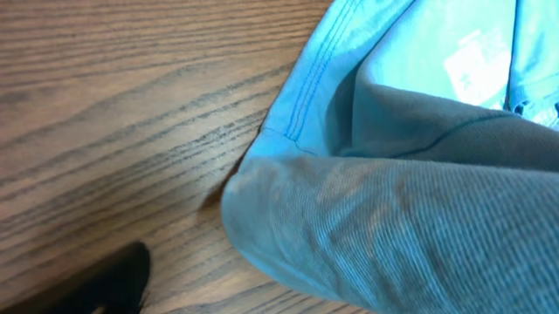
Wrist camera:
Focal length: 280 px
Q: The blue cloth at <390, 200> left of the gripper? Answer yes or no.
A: No
